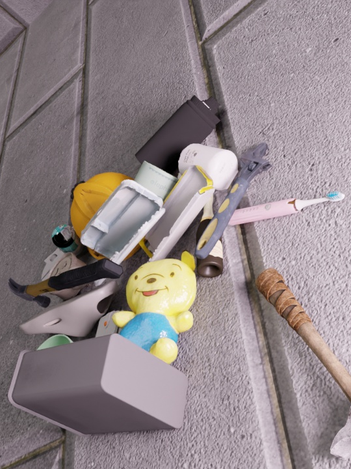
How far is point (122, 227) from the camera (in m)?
1.080
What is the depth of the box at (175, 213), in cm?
111.4
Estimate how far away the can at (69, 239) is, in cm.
137.1
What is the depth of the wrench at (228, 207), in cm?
105.1
